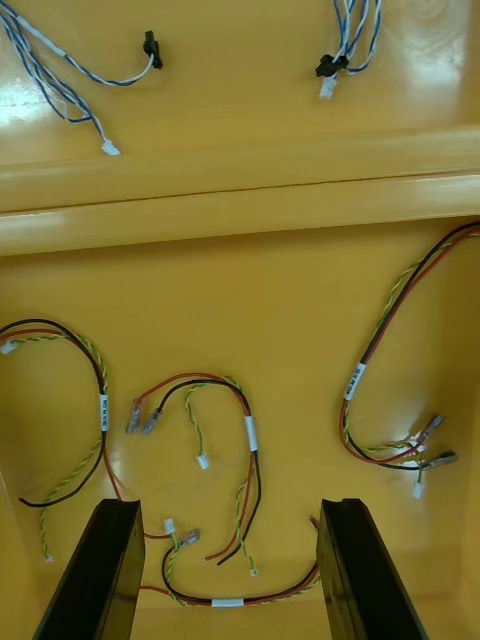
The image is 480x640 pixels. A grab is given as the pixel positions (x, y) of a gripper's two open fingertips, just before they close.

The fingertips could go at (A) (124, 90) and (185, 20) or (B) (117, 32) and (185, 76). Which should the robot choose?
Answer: B

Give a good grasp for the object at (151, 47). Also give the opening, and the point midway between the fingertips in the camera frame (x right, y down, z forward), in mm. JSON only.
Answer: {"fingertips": [[127, 44], [173, 73]], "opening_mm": 24, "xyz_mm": [-37, -120, 180]}

